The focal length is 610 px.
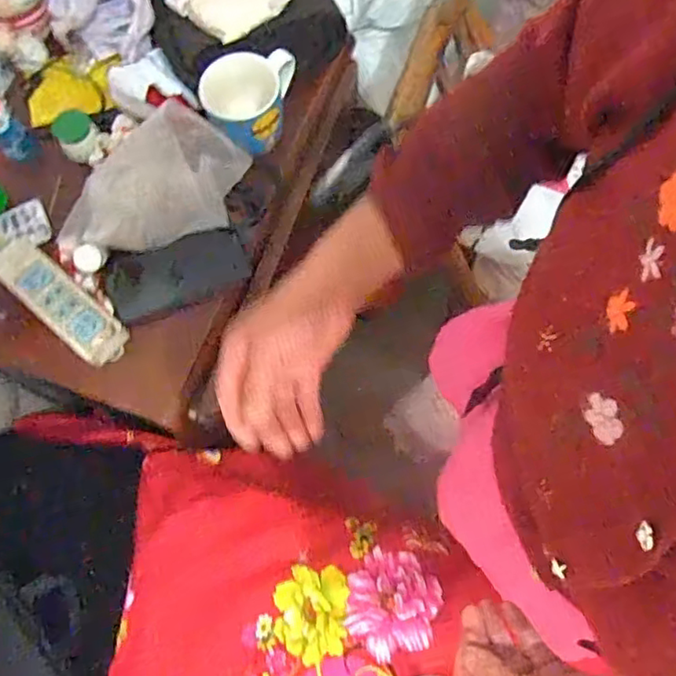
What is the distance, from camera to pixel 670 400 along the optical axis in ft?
0.683

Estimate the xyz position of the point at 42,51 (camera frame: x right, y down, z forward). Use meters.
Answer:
(-0.386, -0.375, 0.799)

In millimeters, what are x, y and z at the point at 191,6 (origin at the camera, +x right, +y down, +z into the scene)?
(-182, -411, 757)

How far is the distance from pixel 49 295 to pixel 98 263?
0.064m

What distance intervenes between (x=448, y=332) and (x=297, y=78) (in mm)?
388

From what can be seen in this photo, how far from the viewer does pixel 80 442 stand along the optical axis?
828 millimetres

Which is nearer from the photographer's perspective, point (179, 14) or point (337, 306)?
point (337, 306)

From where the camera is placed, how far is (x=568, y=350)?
262 millimetres

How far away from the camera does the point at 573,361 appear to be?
260 millimetres

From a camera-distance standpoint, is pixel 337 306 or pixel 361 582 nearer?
pixel 337 306

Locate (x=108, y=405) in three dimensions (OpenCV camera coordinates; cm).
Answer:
(-31.7, 9.4, 84.2)

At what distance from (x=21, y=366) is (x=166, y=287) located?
0.759 ft

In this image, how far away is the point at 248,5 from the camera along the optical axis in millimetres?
728

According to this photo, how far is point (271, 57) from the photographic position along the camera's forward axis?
740 mm

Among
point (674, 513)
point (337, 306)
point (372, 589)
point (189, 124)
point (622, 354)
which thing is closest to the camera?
point (674, 513)

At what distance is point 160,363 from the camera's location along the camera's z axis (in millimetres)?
845

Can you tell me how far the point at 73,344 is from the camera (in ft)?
2.242

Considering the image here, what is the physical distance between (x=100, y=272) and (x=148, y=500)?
0.317 meters

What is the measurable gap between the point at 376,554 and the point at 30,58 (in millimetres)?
775

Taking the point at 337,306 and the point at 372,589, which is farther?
the point at 372,589

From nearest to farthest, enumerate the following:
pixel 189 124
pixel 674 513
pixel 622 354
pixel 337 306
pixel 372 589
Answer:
1. pixel 674 513
2. pixel 622 354
3. pixel 337 306
4. pixel 189 124
5. pixel 372 589

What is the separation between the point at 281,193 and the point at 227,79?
0.146m

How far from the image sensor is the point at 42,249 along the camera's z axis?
2.378ft
